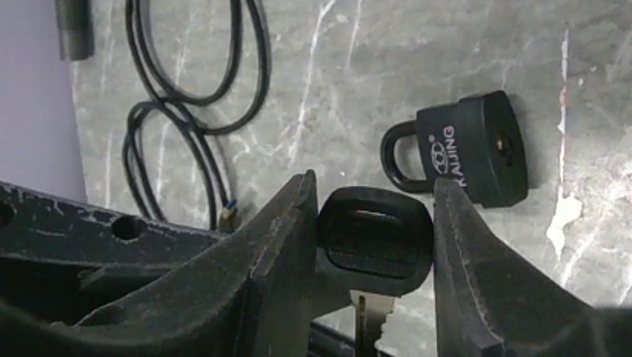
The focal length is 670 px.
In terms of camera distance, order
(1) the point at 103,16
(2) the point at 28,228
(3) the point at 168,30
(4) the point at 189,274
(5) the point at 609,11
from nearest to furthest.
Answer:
(4) the point at 189,274
(2) the point at 28,228
(5) the point at 609,11
(3) the point at 168,30
(1) the point at 103,16

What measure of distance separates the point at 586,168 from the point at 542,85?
0.046 metres

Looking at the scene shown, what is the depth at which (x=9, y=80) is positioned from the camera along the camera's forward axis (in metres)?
0.653

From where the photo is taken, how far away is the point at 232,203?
0.515m

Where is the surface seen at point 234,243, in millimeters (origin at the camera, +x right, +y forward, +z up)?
(-12, 104, -10)

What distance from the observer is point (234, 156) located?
51.1cm

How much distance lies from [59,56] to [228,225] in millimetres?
287

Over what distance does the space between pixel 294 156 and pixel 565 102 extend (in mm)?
204

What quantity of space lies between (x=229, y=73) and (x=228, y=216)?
10.7 centimetres

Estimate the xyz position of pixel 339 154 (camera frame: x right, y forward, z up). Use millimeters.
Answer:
(16, 431, 16)

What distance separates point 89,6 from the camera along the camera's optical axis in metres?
0.605

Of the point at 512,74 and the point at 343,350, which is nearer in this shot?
the point at 512,74

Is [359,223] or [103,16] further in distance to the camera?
[103,16]

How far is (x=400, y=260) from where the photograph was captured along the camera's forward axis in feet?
0.479

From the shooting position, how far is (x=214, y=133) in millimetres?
513

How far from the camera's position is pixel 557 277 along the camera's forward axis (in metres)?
0.340

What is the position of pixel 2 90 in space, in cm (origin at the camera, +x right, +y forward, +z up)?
(-28.8, 65.1, 8.4)

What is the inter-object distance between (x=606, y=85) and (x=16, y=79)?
55.4 cm

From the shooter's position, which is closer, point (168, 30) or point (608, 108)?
point (608, 108)

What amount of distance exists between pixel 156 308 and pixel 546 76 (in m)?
0.274

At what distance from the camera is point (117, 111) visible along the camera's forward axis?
618 millimetres

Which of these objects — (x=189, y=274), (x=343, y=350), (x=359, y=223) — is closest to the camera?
(x=189, y=274)

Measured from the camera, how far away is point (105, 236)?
0.193m
